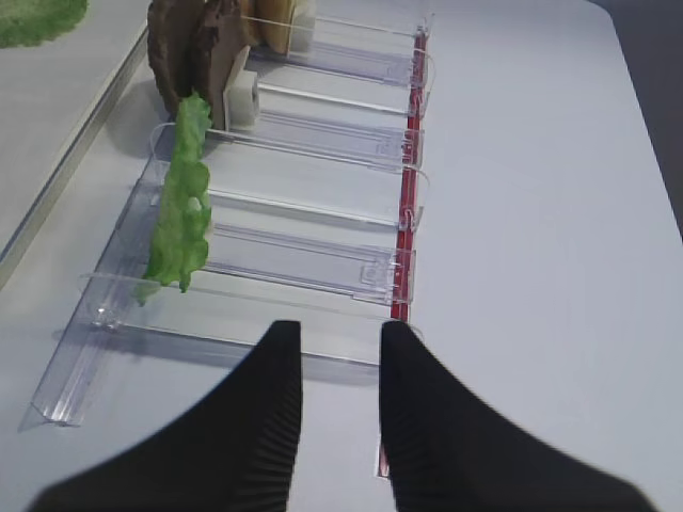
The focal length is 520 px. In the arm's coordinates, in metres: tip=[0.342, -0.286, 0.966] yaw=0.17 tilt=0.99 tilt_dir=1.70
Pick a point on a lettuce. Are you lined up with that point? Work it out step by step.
Lettuce: pixel (178, 250)
Going straight down, the gripper lands at: (316, 483)
Error right in the picture ≈ -0.073 m
Error up in the picture ≈ 0.091 m
Picture right, in the arm's axes = (cos(yaw), sin(yaw)) = (cos(0.17), sin(0.17)) = (0.986, 0.169)
Picture up, in the arm's axes = (-sin(yaw), cos(yaw)) = (-0.169, 0.986)
Move = error right · picture right + error up · picture up = -0.073 · (0.986, 0.169) + 0.091 · (-0.169, 0.986) = (-0.087, 0.077) m
Target = tip + move = (0.342, -0.286) + (-0.087, 0.077) = (0.255, -0.209) m
Distance to move = √((-0.087)² + 0.077²) = 0.116 m
Lined up (within 0.02 m)? 0.116 ≥ 0.02, so no
